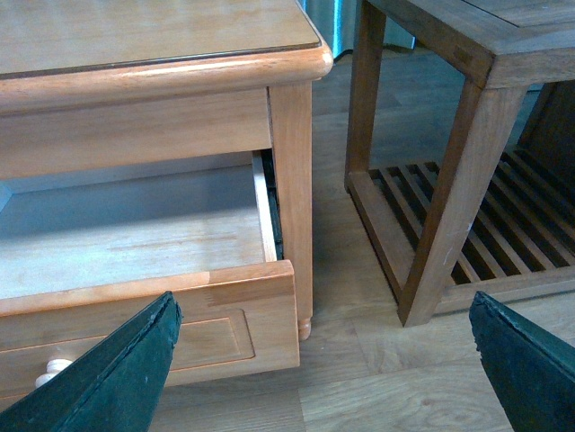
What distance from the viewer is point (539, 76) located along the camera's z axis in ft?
1.078

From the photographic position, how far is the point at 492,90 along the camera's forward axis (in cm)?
33.4

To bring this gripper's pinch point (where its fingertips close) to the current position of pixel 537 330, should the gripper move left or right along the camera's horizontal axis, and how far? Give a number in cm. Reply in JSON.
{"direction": "right", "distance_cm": 4.9}

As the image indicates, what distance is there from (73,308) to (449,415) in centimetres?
54.5

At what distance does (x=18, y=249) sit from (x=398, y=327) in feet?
1.913

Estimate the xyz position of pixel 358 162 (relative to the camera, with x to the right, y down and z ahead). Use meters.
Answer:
(0.170, -0.138, 0.857)

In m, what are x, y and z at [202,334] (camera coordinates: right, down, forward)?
(-0.064, 0.086, 0.269)

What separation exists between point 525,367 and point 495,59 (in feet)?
1.058

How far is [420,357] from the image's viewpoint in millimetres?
600

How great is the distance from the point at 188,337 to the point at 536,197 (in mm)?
823

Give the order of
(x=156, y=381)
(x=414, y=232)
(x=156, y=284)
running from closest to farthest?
(x=156, y=381) → (x=156, y=284) → (x=414, y=232)

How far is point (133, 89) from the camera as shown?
26.8 centimetres

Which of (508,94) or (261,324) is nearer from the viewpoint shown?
(261,324)

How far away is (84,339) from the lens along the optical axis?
0.252 meters

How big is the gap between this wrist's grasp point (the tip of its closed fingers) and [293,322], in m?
0.184

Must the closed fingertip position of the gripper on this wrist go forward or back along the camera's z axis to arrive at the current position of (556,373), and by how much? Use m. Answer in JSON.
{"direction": "back", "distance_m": 0.029}

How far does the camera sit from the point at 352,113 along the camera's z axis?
30.24 inches

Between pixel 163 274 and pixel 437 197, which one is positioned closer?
pixel 163 274

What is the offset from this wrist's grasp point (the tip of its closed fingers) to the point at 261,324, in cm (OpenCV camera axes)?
(-2.8, 5.6, 17.0)

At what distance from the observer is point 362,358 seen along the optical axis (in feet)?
1.983

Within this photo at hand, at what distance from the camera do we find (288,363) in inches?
12.59

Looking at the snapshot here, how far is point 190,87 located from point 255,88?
5.1 centimetres

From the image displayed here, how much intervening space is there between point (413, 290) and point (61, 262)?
493mm

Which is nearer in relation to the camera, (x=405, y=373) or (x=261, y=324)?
(x=261, y=324)

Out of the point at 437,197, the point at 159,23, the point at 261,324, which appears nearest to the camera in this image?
the point at 261,324

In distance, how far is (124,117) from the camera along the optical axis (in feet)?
0.959

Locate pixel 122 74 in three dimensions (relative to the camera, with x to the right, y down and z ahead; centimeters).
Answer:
(-12.2, -10.8, 26.3)
